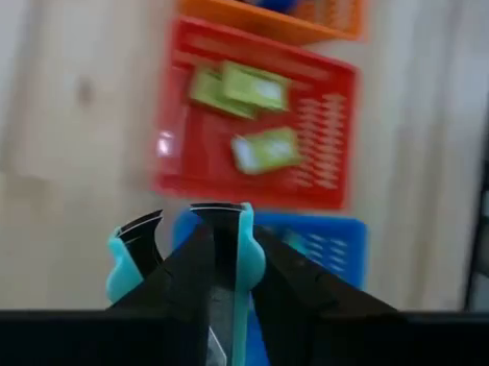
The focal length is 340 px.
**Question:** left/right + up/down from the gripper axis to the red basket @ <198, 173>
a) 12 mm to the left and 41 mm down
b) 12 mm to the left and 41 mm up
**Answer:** a

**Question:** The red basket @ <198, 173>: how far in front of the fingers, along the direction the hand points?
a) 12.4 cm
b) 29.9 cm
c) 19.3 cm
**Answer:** c

